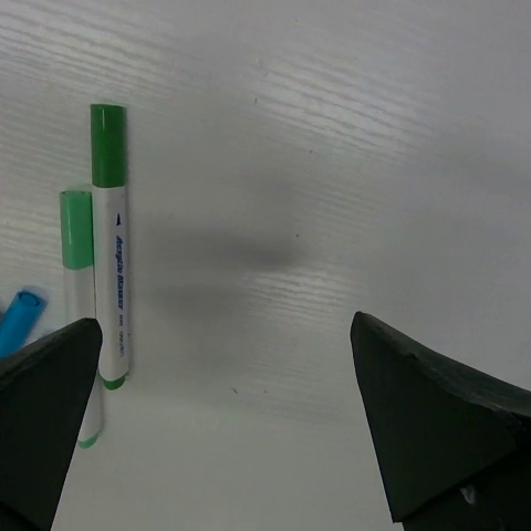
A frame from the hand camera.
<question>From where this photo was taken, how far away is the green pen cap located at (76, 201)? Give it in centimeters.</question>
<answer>Approx. 17.3 cm</answer>
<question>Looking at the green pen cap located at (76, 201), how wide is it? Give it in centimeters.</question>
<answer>Approx. 1.2 cm</answer>
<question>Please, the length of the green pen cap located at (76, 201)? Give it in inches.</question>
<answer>Approx. 1.3 in</answer>
